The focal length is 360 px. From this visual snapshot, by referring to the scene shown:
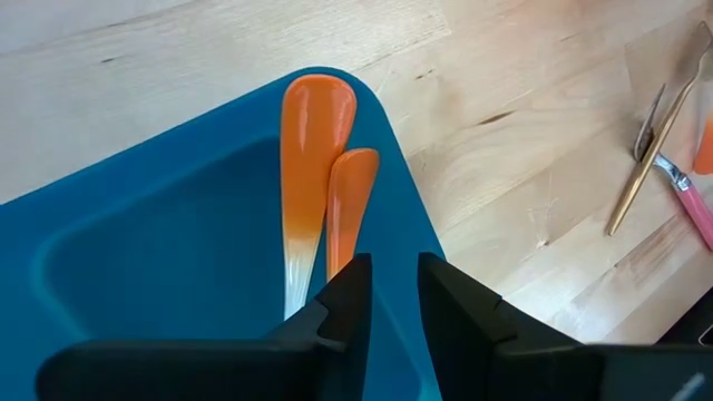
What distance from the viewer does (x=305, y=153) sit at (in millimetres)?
98

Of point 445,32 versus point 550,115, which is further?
point 550,115

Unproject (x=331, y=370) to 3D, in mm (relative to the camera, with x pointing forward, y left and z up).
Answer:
(41, 3, -19)

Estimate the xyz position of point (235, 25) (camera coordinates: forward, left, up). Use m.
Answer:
(0.142, 0.049, 0.071)

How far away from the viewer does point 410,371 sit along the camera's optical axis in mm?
191

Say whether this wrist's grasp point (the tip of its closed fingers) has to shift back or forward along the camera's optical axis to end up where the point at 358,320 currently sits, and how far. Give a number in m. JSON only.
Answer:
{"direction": "back", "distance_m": 0.044}

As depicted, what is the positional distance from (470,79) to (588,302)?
17.7 cm

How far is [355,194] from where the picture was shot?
0.343 ft

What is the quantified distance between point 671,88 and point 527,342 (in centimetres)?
30.3

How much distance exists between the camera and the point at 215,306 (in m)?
0.150

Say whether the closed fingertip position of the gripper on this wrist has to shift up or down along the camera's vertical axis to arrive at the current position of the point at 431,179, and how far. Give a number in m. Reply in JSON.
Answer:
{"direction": "up", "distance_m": 0.032}

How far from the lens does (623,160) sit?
246 millimetres

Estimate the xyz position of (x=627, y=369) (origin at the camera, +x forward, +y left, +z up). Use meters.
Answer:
(0.035, -0.026, -0.016)

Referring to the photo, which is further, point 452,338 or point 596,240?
point 596,240

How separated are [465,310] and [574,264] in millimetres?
208

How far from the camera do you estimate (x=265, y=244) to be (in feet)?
0.509

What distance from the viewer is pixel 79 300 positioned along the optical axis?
0.131m

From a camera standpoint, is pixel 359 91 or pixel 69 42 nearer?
pixel 69 42

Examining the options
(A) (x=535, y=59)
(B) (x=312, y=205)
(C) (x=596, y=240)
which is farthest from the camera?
(C) (x=596, y=240)

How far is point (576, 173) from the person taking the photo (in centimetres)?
22.8

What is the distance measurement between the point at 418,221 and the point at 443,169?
0.030 m

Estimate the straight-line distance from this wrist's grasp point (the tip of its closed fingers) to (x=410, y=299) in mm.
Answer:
84

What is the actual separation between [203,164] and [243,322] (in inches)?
2.72

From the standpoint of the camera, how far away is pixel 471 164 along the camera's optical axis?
0.195 meters

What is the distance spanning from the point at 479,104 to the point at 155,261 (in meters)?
0.171

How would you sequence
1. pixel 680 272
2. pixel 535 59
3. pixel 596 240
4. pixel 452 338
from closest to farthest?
pixel 452 338, pixel 535 59, pixel 596 240, pixel 680 272

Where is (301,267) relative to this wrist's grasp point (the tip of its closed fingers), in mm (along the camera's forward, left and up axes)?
(4, 28, -1)
